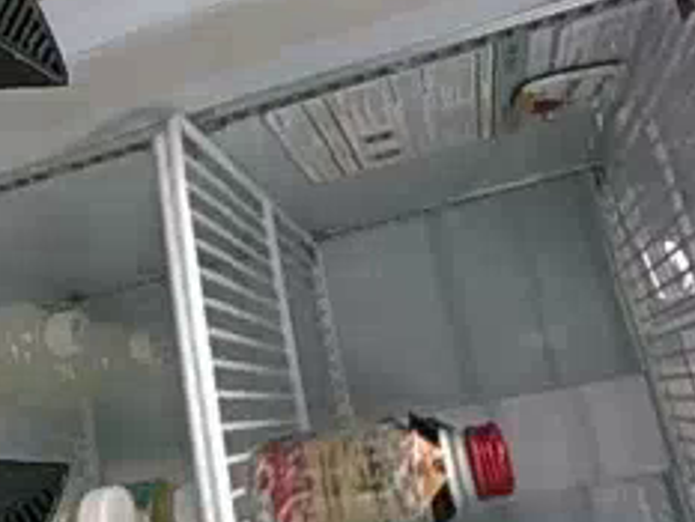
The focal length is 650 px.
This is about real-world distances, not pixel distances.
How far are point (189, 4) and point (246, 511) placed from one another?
0.25 metres

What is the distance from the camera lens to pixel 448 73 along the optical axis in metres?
0.39

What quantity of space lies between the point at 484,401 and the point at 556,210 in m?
0.20

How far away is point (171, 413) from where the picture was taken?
0.68 m

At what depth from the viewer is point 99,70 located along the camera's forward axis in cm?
31.8

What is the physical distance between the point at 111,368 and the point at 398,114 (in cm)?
30.1

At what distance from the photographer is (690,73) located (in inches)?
14.53

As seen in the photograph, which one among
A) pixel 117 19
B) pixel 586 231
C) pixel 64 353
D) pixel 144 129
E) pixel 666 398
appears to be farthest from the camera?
pixel 586 231

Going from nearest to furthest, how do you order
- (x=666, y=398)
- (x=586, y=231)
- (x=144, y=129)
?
(x=144, y=129), (x=666, y=398), (x=586, y=231)

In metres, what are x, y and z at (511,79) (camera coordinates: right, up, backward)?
(0.103, 0.115, -0.419)

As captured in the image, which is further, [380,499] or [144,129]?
[144,129]

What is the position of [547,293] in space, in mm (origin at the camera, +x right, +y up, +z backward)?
(187, -31, -626)

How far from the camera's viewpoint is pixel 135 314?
0.70 m

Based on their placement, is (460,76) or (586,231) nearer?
(460,76)

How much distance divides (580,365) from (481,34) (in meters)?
0.36

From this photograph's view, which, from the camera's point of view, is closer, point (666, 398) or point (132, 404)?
point (666, 398)

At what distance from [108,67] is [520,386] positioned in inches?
18.18

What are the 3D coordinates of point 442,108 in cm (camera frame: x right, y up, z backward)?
(6.2, 10.1, -43.9)

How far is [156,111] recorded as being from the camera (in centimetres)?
36.5

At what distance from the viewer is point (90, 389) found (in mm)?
512

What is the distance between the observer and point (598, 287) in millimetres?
618

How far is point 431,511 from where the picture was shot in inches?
12.51

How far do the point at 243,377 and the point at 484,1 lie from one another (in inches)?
9.51
